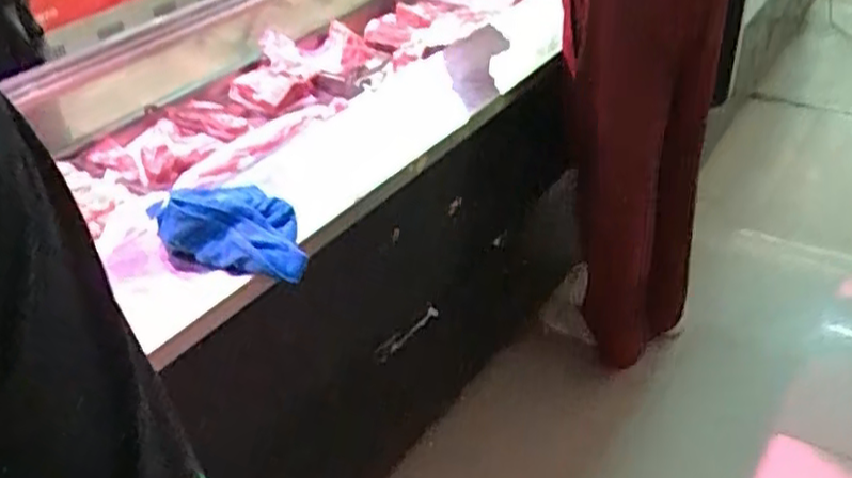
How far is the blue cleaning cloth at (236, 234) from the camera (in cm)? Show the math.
Endpoints: (146, 211), (297, 235)
Actual size ~ 18.1 cm
Size in pixels = sqrt((297 - 146)**2 + (235 - 211)**2) = 153 px
Focal length ~ 770 px
Distance from the camera = focal length * actual size / size in pixels = 770 * 18.1 / 153 = 91.1 cm
